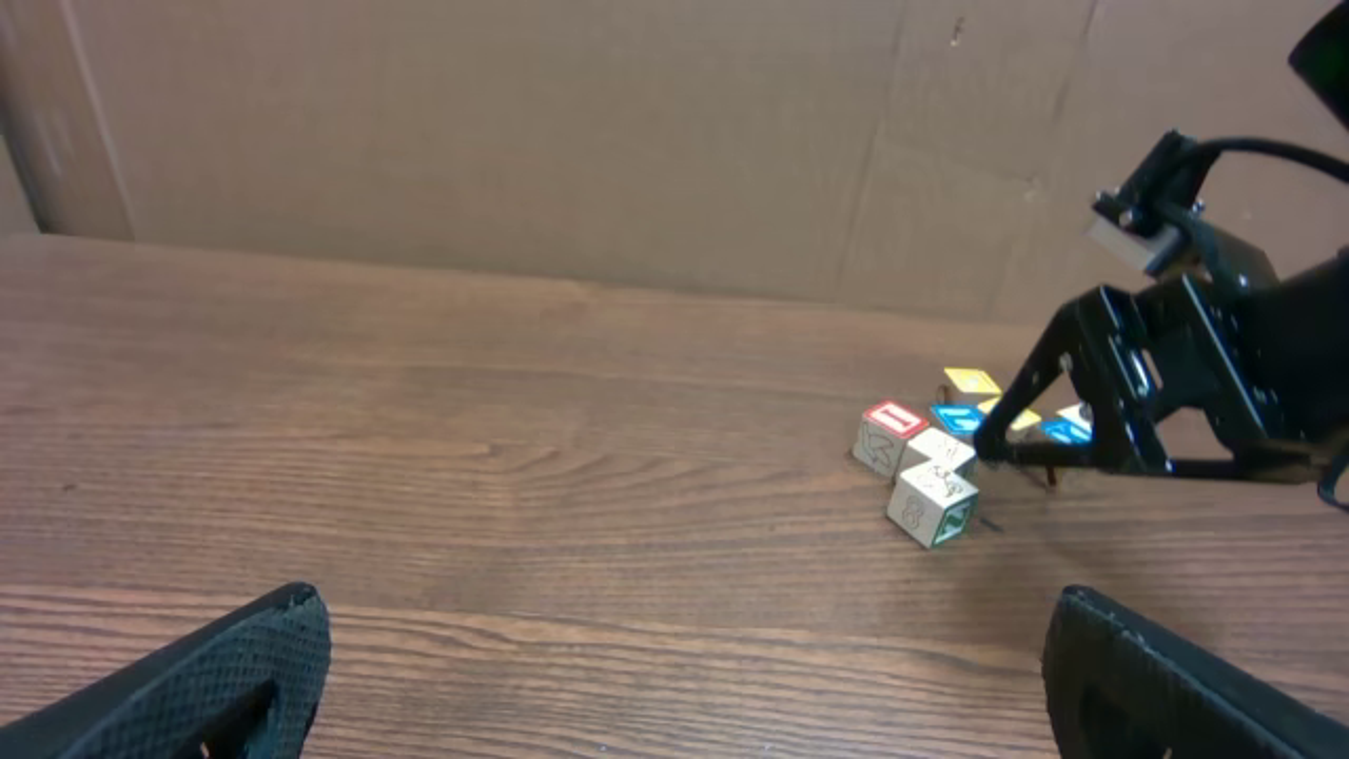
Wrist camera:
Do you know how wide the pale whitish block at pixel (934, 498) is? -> ~4.3cm
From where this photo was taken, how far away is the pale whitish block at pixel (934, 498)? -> ~34.8cm
